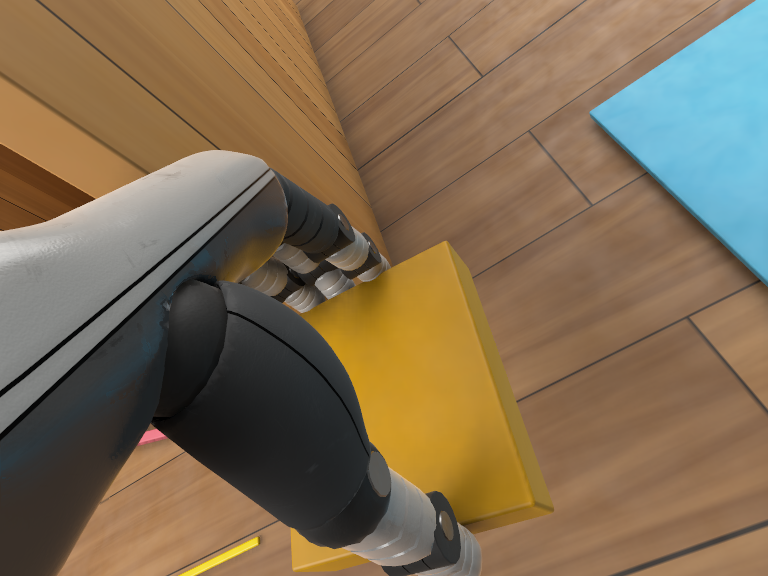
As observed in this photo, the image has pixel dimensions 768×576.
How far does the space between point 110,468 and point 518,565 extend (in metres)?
0.33

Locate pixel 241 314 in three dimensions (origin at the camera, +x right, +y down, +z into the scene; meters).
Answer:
(-0.032, 0.006, 0.102)

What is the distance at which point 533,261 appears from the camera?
42.7cm

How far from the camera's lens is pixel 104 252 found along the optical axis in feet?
0.29

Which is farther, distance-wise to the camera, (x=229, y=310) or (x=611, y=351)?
(x=611, y=351)

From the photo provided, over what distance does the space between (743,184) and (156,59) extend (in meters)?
0.42

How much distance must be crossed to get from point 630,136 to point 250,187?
15.45 inches

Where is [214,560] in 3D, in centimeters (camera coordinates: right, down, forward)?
(-17.4, 27.9, 47.0)

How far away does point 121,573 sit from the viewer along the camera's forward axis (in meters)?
0.54

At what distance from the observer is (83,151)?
0.681 ft

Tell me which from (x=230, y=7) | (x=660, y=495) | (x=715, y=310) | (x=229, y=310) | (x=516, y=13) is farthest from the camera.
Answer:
(x=516, y=13)

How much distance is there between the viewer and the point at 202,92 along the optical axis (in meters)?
0.33

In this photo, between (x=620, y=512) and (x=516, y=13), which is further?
(x=516, y=13)

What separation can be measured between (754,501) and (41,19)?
465mm

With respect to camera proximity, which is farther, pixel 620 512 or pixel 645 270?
pixel 645 270

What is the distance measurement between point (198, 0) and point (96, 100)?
0.29 metres

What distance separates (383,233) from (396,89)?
0.26 meters

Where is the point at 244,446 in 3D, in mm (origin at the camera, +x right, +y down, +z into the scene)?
(-31, 35, 103)

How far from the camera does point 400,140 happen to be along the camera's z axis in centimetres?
61.6

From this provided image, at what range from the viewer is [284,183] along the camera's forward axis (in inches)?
7.05

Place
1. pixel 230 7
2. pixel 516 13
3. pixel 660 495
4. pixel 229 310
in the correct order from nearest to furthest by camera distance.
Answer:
pixel 229 310, pixel 660 495, pixel 230 7, pixel 516 13

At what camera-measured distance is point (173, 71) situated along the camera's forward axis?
30.9cm

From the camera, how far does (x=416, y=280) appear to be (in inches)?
10.03
